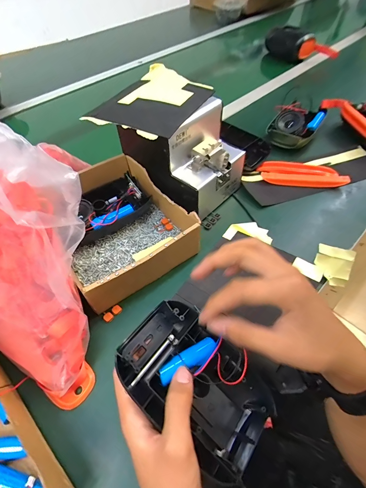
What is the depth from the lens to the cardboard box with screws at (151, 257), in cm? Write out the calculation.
Opposite edges: (77, 287), (195, 213)
True size parallel to the image plane ≈ 21.2 cm
Apparent size = √((195 − 77)² + (287 − 213)²) = 139 px
Focal length ≈ 260 px
Distance = focal length × true size ÷ apparent size = 260 × 21.2 ÷ 139 = 39.7 cm
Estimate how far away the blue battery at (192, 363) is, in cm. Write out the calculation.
Opposite edges: (159, 379), (220, 342)
True size parallel to the image plane ≈ 7.0 cm
Apparent size = √((220 − 159)² + (379 − 342)²) = 71 px
Distance = focal length × true size ÷ apparent size = 260 × 7.0 ÷ 71 = 25.6 cm
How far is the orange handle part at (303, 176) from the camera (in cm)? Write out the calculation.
Opposite edges: (257, 171), (350, 179)
True size parallel to the image plane ≈ 17.8 cm
Apparent size = √((350 − 257)² + (179 − 171)²) = 93 px
Distance = focal length × true size ÷ apparent size = 260 × 17.8 ÷ 93 = 49.8 cm
